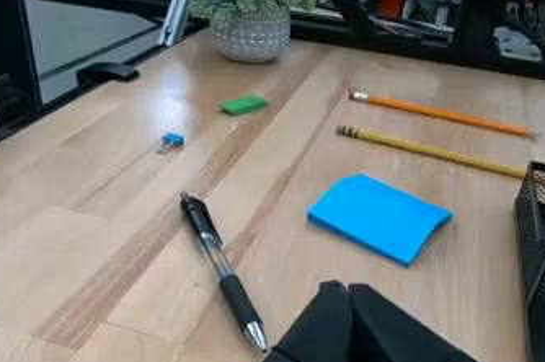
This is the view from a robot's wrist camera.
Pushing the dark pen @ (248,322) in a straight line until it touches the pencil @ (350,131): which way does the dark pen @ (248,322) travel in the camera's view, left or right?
right
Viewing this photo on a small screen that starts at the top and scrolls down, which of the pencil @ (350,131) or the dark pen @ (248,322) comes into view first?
the pencil
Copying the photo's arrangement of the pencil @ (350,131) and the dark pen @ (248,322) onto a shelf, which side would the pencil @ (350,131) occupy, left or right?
right
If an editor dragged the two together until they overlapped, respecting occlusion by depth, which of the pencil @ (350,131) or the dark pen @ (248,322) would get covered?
the pencil
